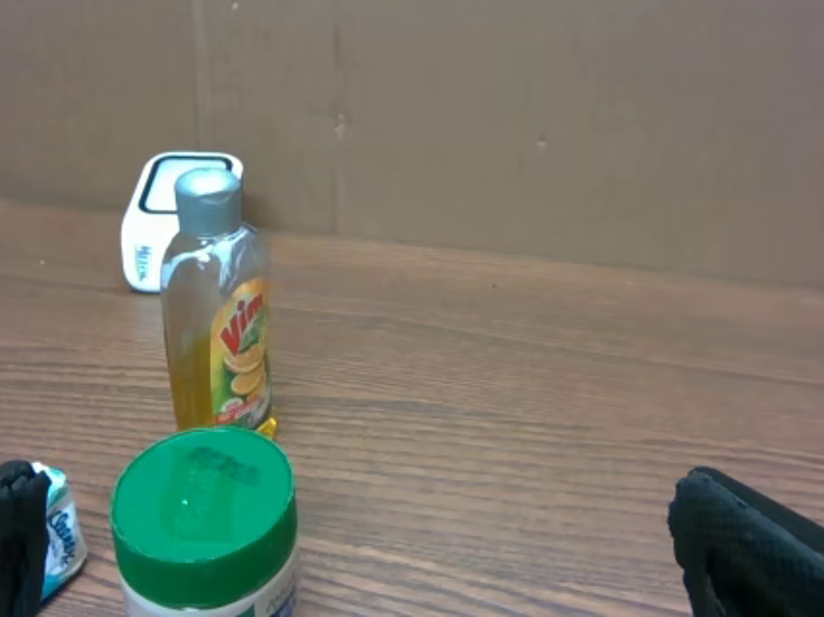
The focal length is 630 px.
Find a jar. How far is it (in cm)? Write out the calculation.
Location: (201, 509)
Edge pixels: (112, 522), (296, 522)
Size in pixels = 296 - 112 = 184 px
Actual size: about 6.0 cm
Depth = focal length * actual size / size in pixels = 630 * 6.0 / 184 = 20.5 cm
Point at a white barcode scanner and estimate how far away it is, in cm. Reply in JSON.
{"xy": [151, 220], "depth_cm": 51.2}
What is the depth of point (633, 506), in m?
0.34
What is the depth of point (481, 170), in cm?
60.0
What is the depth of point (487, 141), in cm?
58.8
